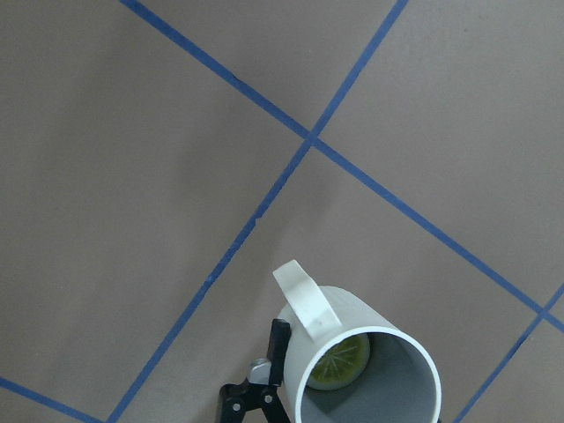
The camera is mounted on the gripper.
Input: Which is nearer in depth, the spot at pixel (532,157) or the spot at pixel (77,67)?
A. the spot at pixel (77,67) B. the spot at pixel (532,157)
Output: A
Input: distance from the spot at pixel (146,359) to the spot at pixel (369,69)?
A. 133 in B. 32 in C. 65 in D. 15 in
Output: D
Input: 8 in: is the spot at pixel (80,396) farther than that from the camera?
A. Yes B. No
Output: A
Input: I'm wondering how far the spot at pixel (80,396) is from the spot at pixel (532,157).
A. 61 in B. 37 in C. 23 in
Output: C
